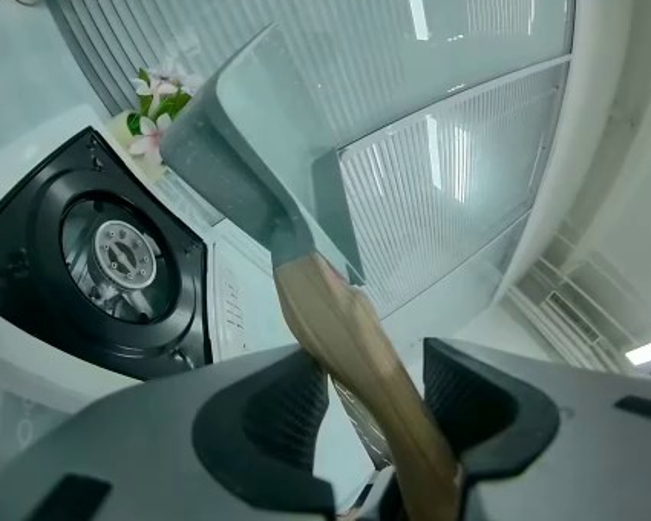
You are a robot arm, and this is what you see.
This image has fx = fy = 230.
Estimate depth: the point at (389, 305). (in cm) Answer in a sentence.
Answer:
Looking through the camera, the point at (389, 305) is about 131.8 centimetres away.
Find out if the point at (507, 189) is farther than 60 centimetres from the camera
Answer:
yes
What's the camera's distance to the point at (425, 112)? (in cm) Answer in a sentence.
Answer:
From the viewpoint of this photo, the point at (425, 112) is 52.8 centimetres away.
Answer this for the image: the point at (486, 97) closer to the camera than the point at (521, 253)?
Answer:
yes
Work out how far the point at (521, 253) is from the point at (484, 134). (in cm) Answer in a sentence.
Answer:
Measured in 3D, the distance from the point at (521, 253) to the point at (484, 134) is 184.0 centimetres.
